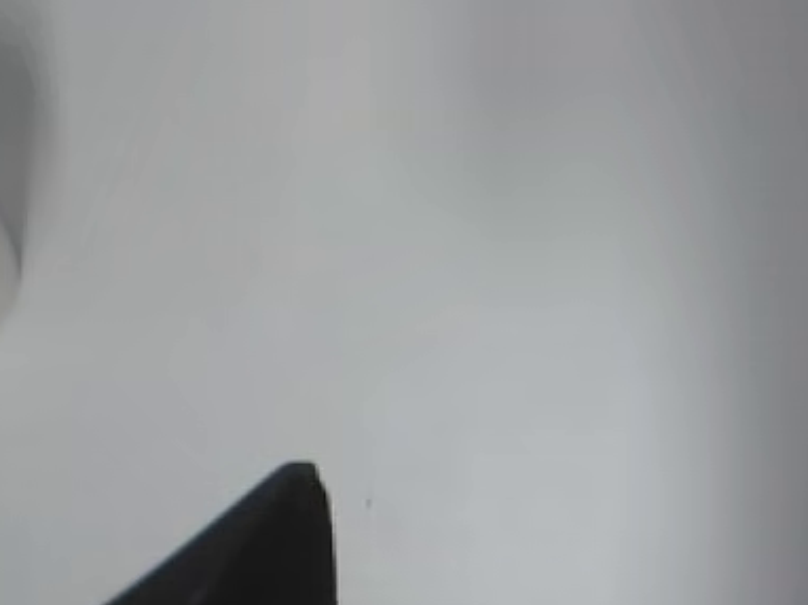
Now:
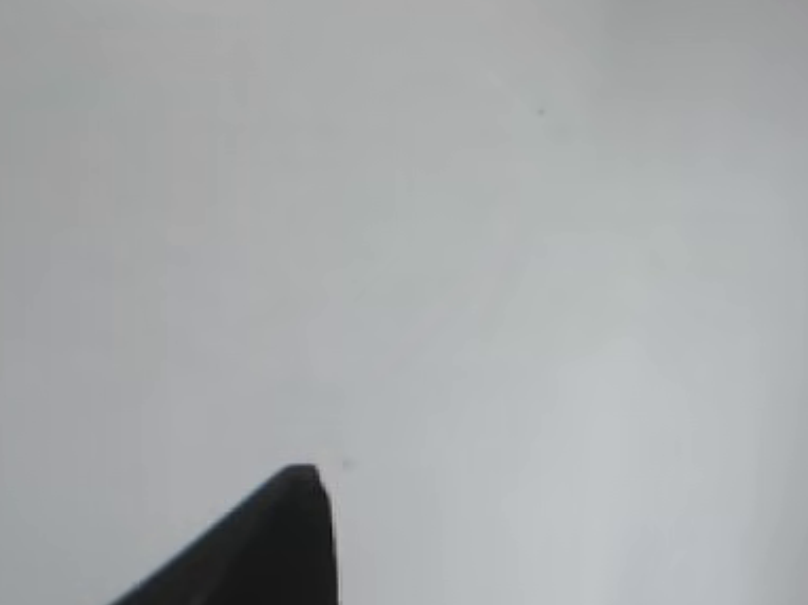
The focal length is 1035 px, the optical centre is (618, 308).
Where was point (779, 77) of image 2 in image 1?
[605, 456]
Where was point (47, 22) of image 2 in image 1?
out of view
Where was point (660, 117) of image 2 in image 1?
[491, 504]
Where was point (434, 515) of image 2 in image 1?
out of view
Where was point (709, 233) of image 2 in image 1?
out of view
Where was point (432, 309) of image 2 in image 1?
out of view
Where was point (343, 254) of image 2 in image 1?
out of view
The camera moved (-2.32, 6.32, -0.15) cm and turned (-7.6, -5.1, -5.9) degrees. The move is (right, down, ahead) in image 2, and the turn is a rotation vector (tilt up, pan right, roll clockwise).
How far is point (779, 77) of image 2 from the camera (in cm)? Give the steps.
Match in image 1: (605, 456)
Lens distortion: small
Corrected for the turn = (605, 456) rotated by (7.6, 5.1, 5.9) degrees = (689, 321)
Shift in y = 321 − 77 = 244 px
Pixels from centre = 321 − 308 = 13 px
Depth = (focal length × move down − pixels from centre × move ahead) / shift = (1035 × 6.32 − 13 × (-0.15)) / 244 = (6541.2 − (-1.95)) / 244 = 6543.15 / 244 = 26.8 cm
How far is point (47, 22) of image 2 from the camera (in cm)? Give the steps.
Match in image 1: out of view, so can't triangulate
Estimated depth ≈ 29.4 cm
